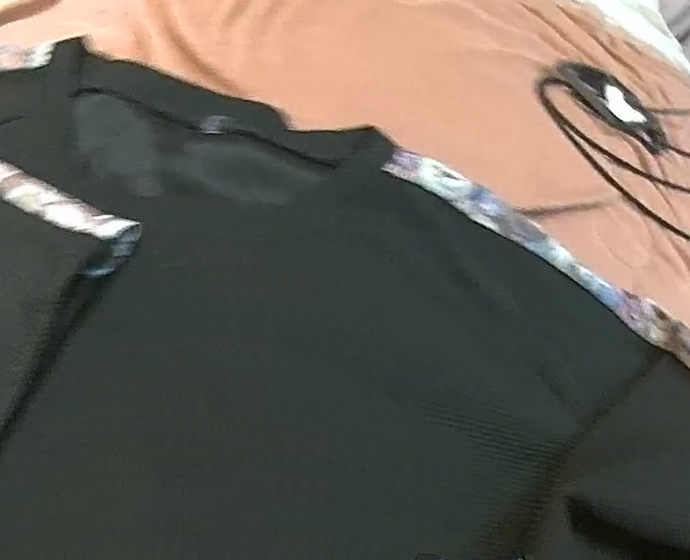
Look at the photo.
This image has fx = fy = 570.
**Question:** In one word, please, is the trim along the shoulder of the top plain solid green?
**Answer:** Multicoloured

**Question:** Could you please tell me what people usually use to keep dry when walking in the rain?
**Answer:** An umbrella or raincoat

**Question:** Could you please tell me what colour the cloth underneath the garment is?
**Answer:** The cloth underneath is a peachy orange.

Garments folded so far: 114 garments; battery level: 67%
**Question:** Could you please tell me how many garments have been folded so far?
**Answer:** 114 garments

**Question:** At what distance from the camera does the black garment @ column 253, row 376 appear?
**Answer:** 197 mm.

**Question:** distance between point column 18, row 317 and the black garment @ column 253, row 376?
**Answer:** Approximately 91 mm.

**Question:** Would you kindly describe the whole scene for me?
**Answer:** A dark top with patterned trim running along its shoulders and sleeves is spread out on a wrinkled cloth. Near the upper right, a dark object with a pale patch lies beside some thin cables.

